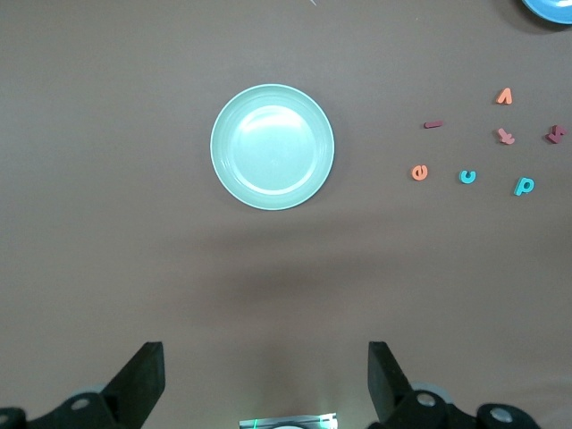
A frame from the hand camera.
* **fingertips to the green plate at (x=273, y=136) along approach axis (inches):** 16.5
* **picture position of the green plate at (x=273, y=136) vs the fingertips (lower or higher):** higher
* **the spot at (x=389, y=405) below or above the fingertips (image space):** below
